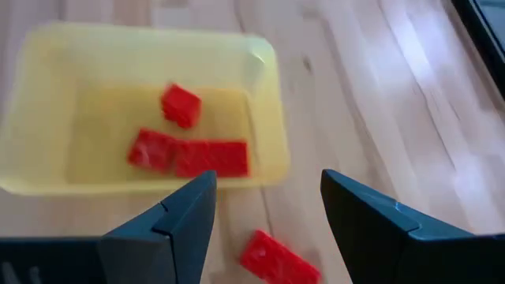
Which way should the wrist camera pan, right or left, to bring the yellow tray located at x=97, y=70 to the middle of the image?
left
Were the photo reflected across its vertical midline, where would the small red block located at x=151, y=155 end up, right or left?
right
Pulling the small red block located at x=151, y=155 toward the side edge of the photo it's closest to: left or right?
left
